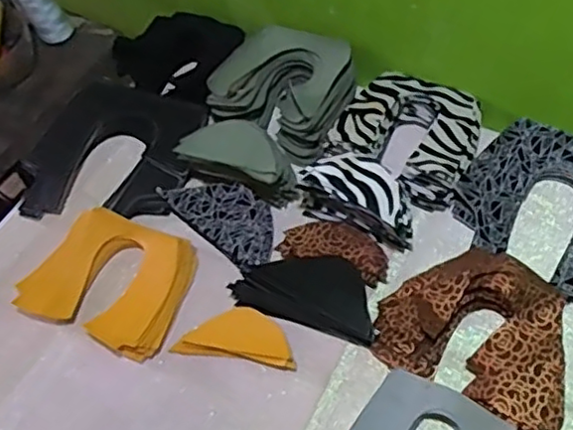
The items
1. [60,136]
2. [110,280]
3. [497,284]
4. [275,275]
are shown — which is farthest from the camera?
[60,136]

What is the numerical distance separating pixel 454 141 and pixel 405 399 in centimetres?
28.6

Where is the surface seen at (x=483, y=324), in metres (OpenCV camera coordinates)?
(0.197, 0.110, 0.617)

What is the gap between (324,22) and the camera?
2.533 feet

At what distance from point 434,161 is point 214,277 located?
0.886ft

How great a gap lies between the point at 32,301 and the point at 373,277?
1.155 ft

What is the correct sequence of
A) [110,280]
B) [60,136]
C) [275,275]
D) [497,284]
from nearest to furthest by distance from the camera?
1. [497,284]
2. [275,275]
3. [110,280]
4. [60,136]

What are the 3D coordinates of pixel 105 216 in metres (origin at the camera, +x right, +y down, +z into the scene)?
(-0.193, 0.001, 0.753)

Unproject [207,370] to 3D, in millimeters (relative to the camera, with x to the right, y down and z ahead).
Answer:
(-75, 155, 669)

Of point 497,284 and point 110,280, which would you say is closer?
point 497,284

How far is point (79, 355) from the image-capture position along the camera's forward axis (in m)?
0.700

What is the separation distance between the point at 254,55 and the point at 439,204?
0.300 metres

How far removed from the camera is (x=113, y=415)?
0.665 meters

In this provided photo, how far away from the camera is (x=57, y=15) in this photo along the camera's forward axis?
0.957 m

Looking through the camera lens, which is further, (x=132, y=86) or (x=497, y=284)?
(x=132, y=86)

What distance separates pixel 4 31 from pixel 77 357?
1.633 ft

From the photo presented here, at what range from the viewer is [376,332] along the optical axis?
0.614m

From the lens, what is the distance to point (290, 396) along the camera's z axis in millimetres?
629

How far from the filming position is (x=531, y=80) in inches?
26.77

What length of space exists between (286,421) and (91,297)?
0.254 meters

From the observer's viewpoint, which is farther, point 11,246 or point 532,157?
point 11,246

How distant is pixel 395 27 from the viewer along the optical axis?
0.706 meters

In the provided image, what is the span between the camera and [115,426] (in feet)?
2.159
